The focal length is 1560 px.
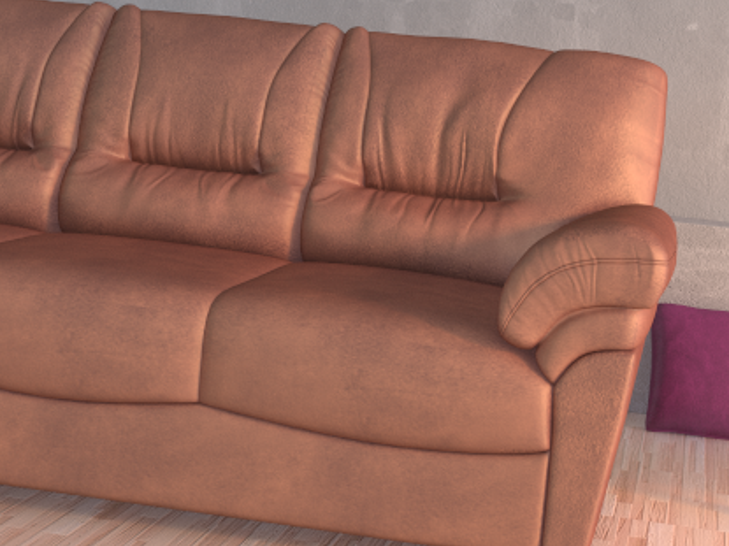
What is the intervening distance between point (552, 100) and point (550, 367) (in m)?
0.88

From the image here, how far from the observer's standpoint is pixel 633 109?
338 cm

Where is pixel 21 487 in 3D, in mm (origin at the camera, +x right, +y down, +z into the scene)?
(-625, 390, 2948)

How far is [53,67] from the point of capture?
361 centimetres

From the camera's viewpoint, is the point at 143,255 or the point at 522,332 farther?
the point at 143,255

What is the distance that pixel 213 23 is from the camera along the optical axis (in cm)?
362

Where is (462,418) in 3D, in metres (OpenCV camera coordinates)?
(0.17, 0.25, 2.72)

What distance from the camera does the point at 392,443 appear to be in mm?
2775

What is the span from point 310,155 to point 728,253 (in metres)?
1.31

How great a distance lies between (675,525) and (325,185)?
3.41 feet

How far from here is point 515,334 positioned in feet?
8.85

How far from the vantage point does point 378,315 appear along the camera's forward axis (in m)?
2.80

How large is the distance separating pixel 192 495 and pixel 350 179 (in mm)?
890

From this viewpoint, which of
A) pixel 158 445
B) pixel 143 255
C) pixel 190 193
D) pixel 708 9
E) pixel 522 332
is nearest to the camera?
pixel 522 332

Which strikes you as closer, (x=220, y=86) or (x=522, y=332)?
(x=522, y=332)

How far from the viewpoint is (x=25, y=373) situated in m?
2.89

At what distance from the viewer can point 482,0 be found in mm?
4385

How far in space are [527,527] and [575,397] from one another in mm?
246

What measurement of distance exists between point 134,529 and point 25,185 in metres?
0.95

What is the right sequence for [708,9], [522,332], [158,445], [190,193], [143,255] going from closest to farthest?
1. [522,332]
2. [158,445]
3. [143,255]
4. [190,193]
5. [708,9]

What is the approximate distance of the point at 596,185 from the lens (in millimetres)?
3338

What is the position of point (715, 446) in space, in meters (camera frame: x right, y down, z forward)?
(0.89, 0.44, 3.94)

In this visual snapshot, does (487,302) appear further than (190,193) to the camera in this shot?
No
